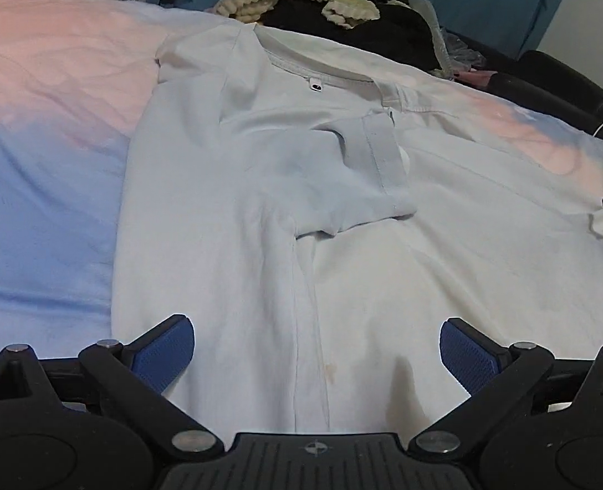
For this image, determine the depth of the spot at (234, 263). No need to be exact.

around 19 cm

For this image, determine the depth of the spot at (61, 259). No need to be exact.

around 17 cm

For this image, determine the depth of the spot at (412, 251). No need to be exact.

around 25 cm

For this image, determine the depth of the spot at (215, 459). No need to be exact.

around 6 cm

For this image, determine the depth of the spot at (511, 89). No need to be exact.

around 100 cm

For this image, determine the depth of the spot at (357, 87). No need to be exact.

around 45 cm

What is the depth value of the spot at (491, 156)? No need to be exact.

around 39 cm

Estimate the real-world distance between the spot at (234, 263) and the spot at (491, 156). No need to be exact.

around 31 cm

